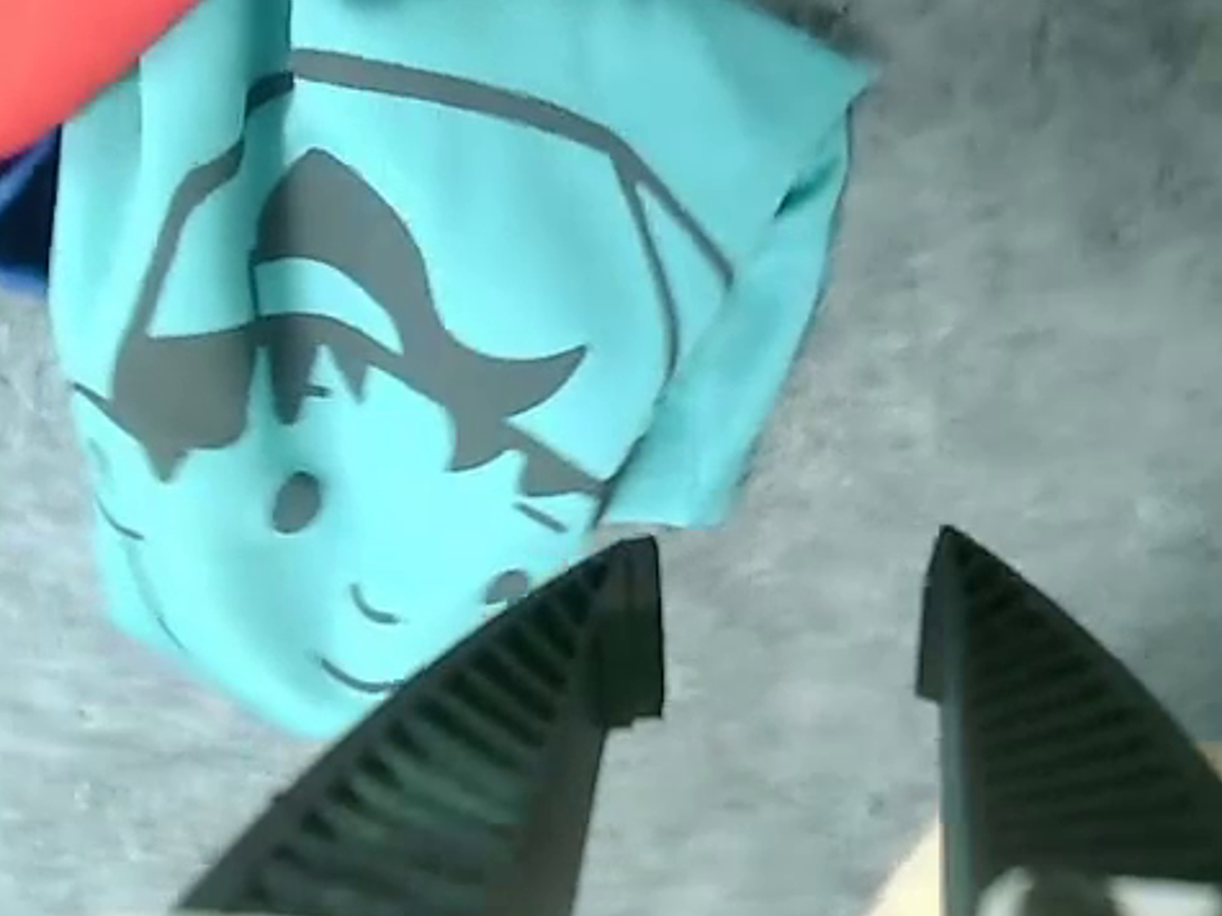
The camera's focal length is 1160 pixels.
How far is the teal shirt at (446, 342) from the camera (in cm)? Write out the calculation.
Physical size ≈ 12.1 cm
Edges: (57, 211), (749, 444)
Size in pixels = sqrt((749 - 57)^2 + (444 - 211)^2) = 730 px
Distance from the camera = focal length * physical size / size in pixels = 1160 * 12.1 / 730 = 19.2 cm
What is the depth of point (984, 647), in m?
0.111
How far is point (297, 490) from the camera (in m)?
0.199
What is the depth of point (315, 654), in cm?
20.7
